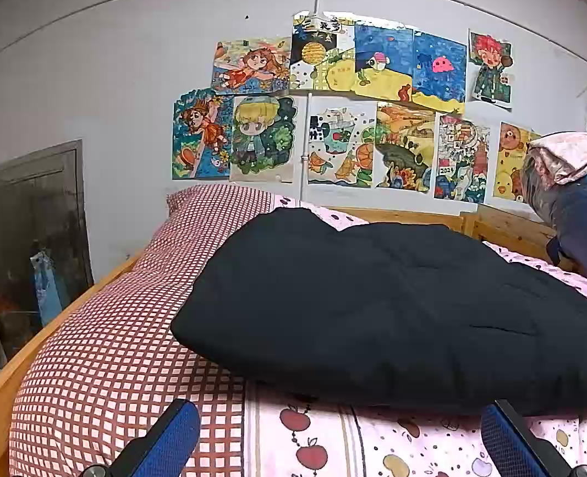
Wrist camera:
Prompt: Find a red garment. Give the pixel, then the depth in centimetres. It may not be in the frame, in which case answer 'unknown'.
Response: unknown

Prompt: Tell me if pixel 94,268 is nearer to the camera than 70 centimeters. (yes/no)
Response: No

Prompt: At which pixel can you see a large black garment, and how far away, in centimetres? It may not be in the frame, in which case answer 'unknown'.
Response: 401,308, 20 centimeters

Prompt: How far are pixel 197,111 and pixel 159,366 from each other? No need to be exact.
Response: 120 centimeters

